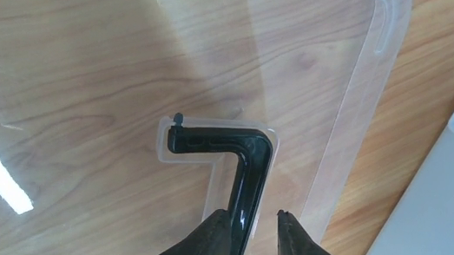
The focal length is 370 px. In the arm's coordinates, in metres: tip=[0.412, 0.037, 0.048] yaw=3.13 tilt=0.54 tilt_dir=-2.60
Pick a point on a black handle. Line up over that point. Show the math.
Black handle: at (245, 141)
Spot straight below the gripper: (237, 197)
Error right in the image ≈ 0.006 m
Error up in the image ≈ 0.025 m
Image right, in the arm's axes = (cos(yaw), sin(yaw)) = (cos(3.13), sin(3.13)) = (-1.000, 0.012)
Image up, in the arm's axes = (-sin(yaw), cos(yaw)) = (-0.012, -1.000)
Move = error right × image right + error up × image up = 0.006 × (-1.000, 0.012) + 0.025 × (-0.012, -1.000) = (-0.006, -0.025) m
Target = tip + move = (0.412, 0.037) + (-0.006, -0.025) = (0.406, 0.012) m
Distance to move = √((-0.006)² + (-0.025)²) = 0.026 m
Already lined up (within 0.02 m)? 0.026 ≥ 0.02, so no
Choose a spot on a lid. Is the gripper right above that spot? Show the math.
Lid: at (61, 58)
Spot straight below the gripper: (237, 197)
Error right in the image ≈ -0.051 m
Error up in the image ≈ 0.064 m
Image right, in the arm's axes = (cos(yaw), sin(yaw)) = (cos(3.13), sin(3.13)) = (-1.000, 0.012)
Image up, in the arm's axes = (-sin(yaw), cos(yaw)) = (-0.012, -1.000)
Move = error right × image right + error up × image up = -0.051 × (-1.000, 0.012) + 0.064 × (-0.012, -1.000) = (0.050, -0.065) m
Target = tip + move = (0.412, 0.037) + (0.050, -0.065) = (0.462, -0.028) m
Distance to move = √(0.050² + (-0.065)²) = 0.082 m
Lined up (within 0.02 m)? 0.082 ≥ 0.02, so no
